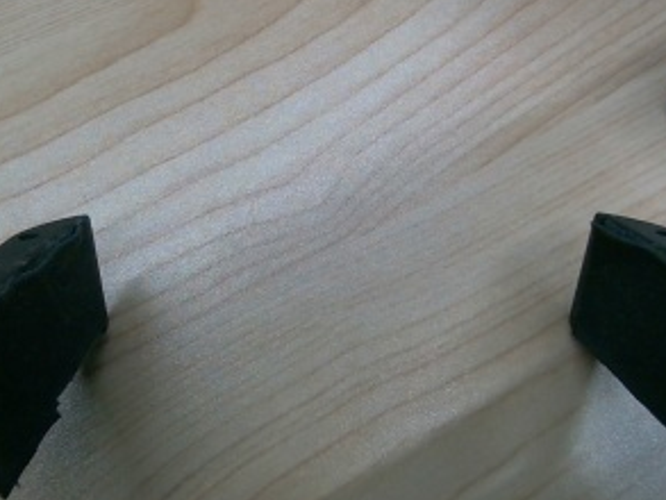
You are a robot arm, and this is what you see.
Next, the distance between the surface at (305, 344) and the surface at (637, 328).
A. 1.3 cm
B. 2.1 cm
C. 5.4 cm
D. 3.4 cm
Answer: C. 5.4 cm
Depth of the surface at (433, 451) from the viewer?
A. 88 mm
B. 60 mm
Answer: A. 88 mm
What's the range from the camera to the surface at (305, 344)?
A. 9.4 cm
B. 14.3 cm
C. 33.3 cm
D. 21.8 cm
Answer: A. 9.4 cm
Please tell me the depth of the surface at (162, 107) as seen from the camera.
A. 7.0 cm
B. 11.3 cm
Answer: B. 11.3 cm
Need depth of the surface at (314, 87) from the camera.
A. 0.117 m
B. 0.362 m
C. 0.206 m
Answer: A. 0.117 m
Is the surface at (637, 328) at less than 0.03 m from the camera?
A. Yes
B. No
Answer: B. No
